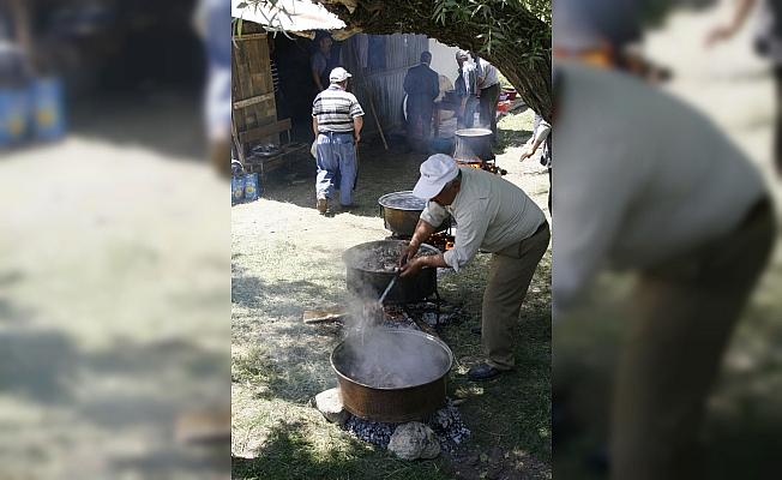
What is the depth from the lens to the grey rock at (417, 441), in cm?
485.2
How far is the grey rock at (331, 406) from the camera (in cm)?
529.3
